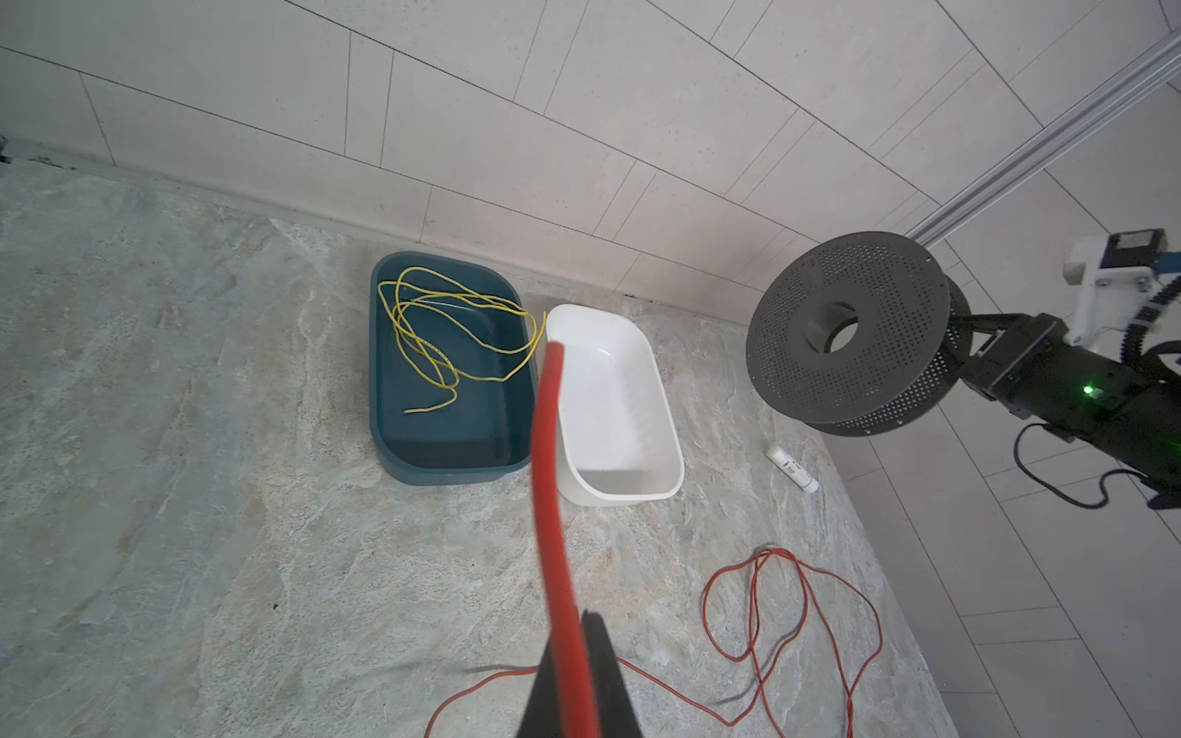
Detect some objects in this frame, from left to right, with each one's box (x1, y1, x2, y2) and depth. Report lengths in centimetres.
- dark blue plastic bin: [370, 252, 535, 486], 45.9 cm
- yellow cable: [378, 267, 547, 414], 43.5 cm
- white plastic bin: [546, 304, 684, 506], 55.0 cm
- white tube: [765, 445, 820, 493], 67.7 cm

